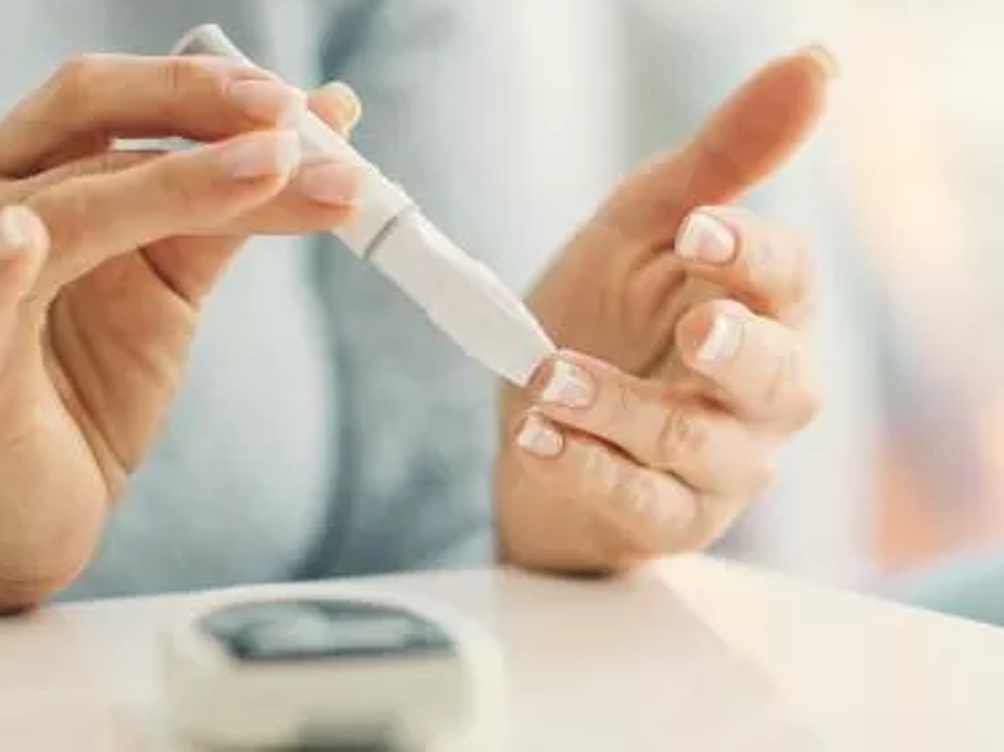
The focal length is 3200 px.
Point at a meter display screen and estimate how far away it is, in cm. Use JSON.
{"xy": [322, 630], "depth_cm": 60.0}
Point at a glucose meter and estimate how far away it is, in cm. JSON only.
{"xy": [325, 675], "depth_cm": 58.8}
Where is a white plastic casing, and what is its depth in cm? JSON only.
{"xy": [416, 250], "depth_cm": 69.0}
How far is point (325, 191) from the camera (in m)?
0.68
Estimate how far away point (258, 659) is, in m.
0.59
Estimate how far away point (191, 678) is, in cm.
59.5
